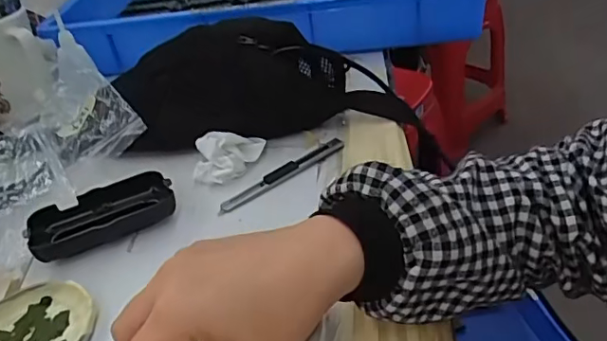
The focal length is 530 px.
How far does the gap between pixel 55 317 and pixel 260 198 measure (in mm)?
173

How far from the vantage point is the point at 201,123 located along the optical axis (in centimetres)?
52.1

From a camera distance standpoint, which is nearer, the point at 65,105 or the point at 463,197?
the point at 463,197

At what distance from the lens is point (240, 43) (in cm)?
47.7

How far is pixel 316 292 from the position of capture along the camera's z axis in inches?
10.20

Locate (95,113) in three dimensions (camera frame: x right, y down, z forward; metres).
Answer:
(-0.198, -0.055, 0.504)

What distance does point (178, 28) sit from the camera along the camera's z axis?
620 millimetres

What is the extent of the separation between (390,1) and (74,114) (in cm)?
34.9

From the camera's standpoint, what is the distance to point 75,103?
0.520 meters

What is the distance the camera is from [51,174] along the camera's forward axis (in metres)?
0.468

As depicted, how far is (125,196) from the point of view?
445 mm

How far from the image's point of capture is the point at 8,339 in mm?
348

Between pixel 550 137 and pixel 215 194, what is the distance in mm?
2055

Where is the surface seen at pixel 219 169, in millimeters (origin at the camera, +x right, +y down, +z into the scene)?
(-73, -1, 463)

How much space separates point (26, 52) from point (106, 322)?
1.115ft

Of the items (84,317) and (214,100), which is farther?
(214,100)

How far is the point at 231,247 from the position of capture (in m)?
0.277

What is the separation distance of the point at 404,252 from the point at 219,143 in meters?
0.234

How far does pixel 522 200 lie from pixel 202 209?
0.806 feet

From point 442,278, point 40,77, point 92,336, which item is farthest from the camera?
point 40,77

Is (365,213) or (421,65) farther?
(421,65)

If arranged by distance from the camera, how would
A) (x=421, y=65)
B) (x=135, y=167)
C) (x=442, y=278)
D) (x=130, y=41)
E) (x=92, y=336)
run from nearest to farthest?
(x=442, y=278), (x=92, y=336), (x=135, y=167), (x=130, y=41), (x=421, y=65)

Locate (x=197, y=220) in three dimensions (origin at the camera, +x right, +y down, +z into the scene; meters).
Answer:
(-0.086, 0.041, 0.433)
